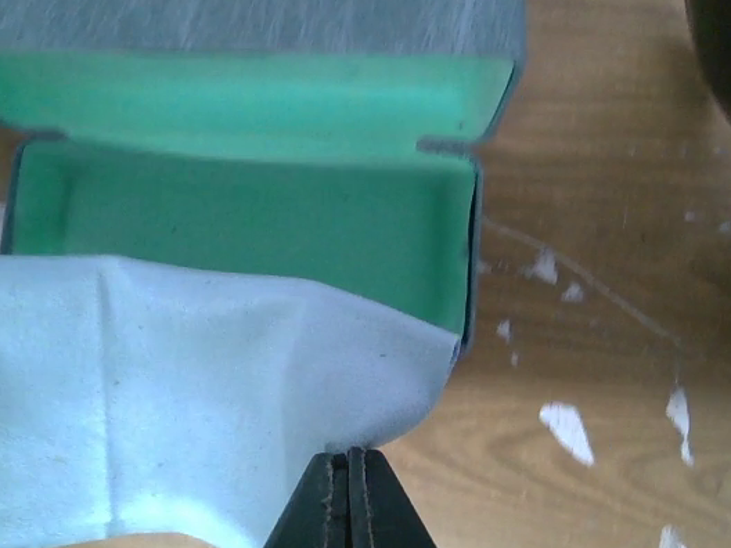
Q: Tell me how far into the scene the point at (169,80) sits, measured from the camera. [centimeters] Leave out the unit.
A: 12.8
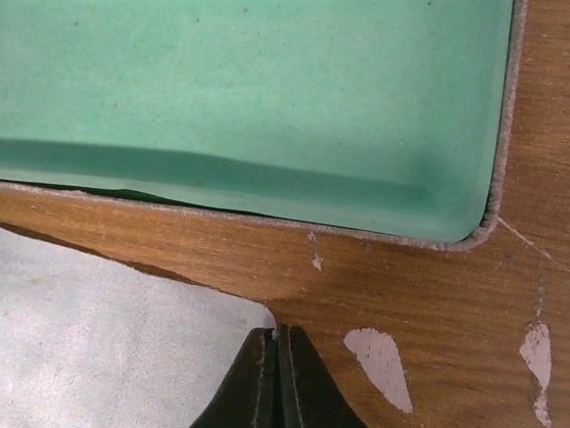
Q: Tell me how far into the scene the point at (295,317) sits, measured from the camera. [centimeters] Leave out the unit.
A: 9.7
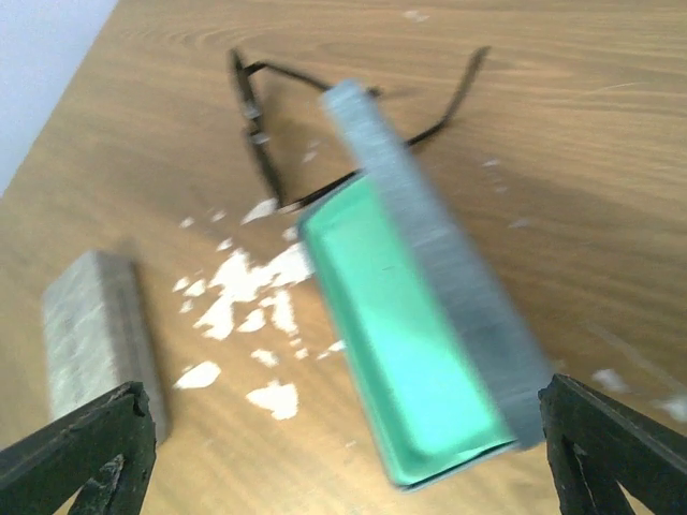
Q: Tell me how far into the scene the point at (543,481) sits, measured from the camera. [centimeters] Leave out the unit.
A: 17.3
